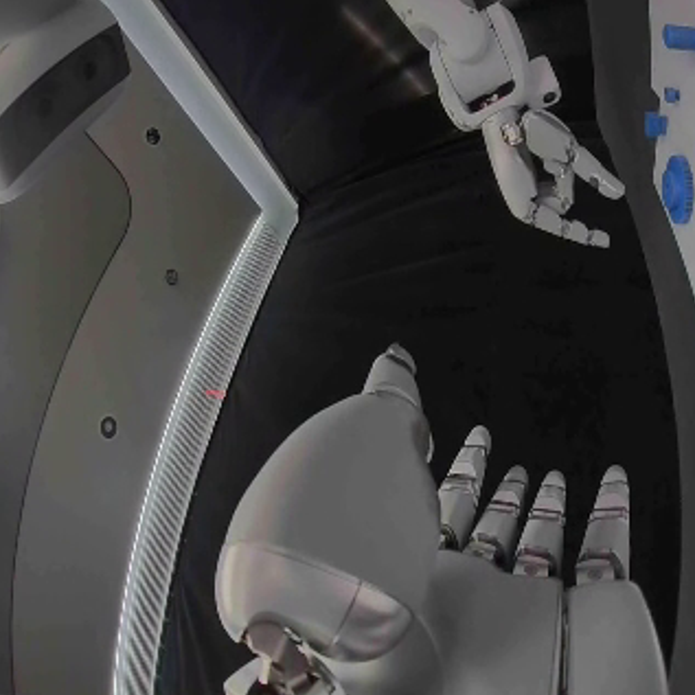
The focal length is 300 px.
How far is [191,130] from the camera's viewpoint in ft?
4.29

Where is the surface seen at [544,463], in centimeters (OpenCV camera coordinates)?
(42.1, 20.0, 51.3)

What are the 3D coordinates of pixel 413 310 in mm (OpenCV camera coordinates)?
(214, -100, 942)

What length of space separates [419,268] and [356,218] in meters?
0.56

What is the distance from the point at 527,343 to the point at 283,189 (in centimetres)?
159.4

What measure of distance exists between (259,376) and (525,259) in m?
1.14

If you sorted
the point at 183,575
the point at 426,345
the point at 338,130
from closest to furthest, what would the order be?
the point at 426,345 < the point at 183,575 < the point at 338,130

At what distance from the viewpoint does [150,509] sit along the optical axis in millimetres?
1133

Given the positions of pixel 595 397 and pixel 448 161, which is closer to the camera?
pixel 595 397

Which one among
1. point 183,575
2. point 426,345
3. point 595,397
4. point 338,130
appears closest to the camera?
point 595,397

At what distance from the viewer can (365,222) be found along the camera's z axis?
1359 mm

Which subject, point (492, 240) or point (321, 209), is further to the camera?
point (321, 209)

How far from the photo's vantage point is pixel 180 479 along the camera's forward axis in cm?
125.8

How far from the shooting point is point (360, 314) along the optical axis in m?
1.09

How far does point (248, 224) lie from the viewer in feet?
5.26

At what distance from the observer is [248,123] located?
1.53 meters

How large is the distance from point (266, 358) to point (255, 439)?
32.1 centimetres

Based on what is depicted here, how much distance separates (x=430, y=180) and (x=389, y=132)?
353mm

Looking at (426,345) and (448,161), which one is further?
(448,161)

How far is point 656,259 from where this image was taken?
24.1 cm

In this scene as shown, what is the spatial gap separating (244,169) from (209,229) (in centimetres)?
35.1

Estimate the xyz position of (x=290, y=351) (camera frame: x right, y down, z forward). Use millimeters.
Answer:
(-246, 13, 1266)

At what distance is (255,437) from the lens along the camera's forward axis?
1.17m
